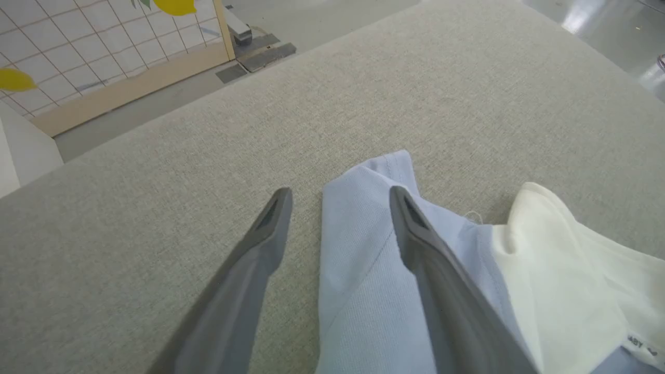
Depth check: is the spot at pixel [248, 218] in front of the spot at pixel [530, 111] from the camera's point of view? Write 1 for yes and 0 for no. 1
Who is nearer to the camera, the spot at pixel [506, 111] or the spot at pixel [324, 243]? the spot at pixel [324, 243]
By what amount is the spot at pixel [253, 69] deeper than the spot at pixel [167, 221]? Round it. 23 inches
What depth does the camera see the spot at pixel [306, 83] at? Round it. 10 inches
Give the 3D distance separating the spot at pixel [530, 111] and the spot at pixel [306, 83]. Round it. 10 inches
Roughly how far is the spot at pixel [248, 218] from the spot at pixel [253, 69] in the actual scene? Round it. 27 inches
